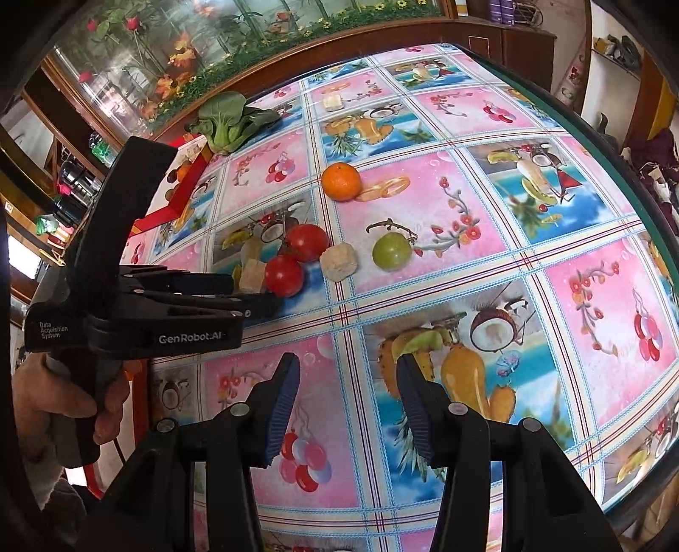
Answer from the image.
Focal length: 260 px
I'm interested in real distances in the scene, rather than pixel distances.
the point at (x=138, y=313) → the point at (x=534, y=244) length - 255 millimetres
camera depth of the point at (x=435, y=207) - 203 millimetres
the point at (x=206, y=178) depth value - 349 millimetres
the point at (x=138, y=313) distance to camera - 87 millimetres
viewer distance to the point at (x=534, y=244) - 164 millimetres
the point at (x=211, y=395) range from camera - 193 millimetres
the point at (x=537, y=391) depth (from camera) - 125 millimetres
